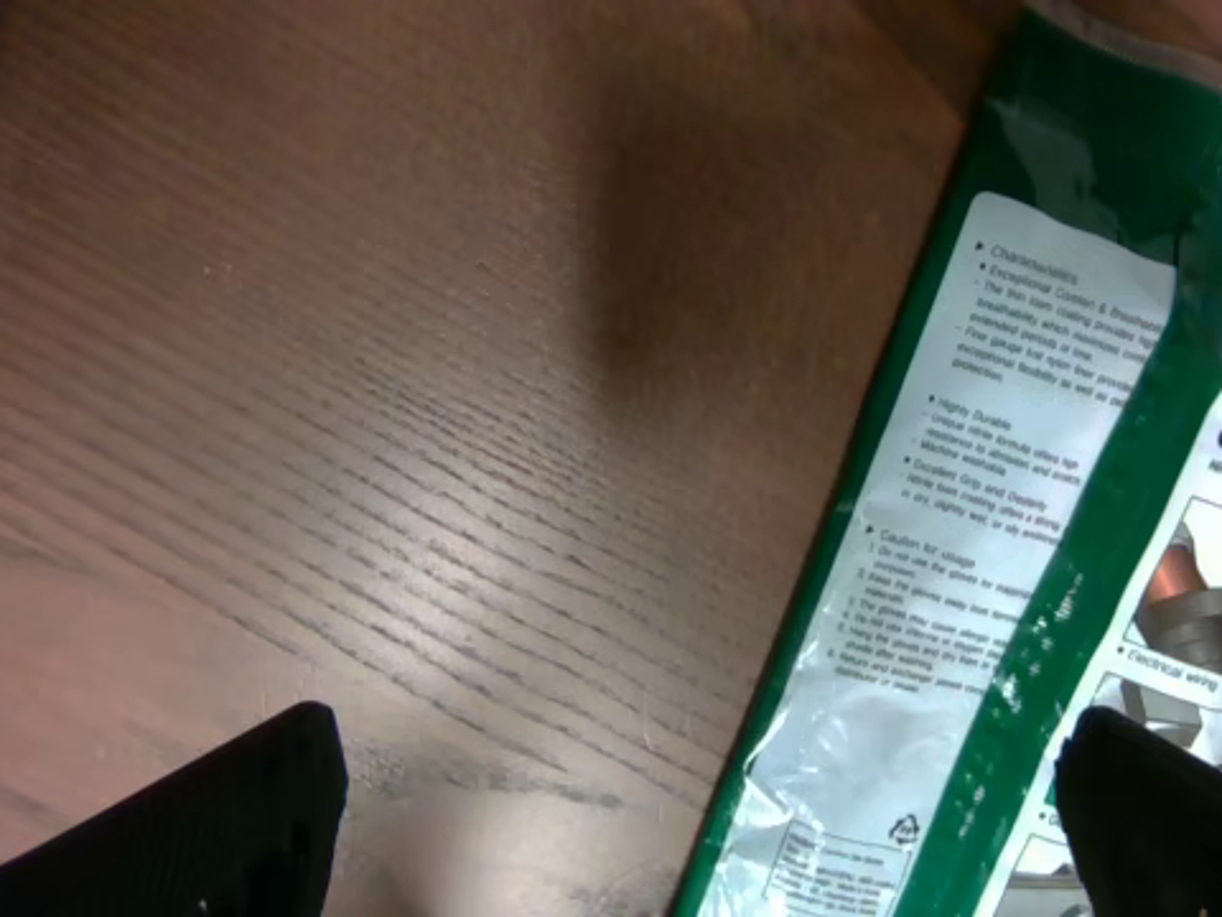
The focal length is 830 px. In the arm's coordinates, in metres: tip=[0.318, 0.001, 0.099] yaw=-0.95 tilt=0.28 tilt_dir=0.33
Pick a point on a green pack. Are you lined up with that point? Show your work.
Green pack: pixel (1202, 284)
Where the gripper would land: (656, 513)
Offset right in the picture ≈ 0.124 m
Offset up in the picture ≈ 0.056 m
Picture right, in the arm's axes = (cos(yaw), sin(yaw)) = (cos(-0.95), sin(-0.95)) = (0.582, -0.813)
Picture up, in the arm's axes = (-sin(yaw), cos(yaw)) = (0.813, 0.582)
Move = offset right * picture right + offset up * picture up = 0.124 * (0.582, -0.813) + 0.056 * (0.813, 0.582) = (0.118, -0.068) m
Goal = tip + move = (0.318, 0.001) + (0.118, -0.068) = (0.436, -0.067) m
Distance to move = sqrt(0.118^2 + (-0.068)^2) = 0.136 m
Lined up (within 0.02 m)? 0.136 >= 0.02, so no
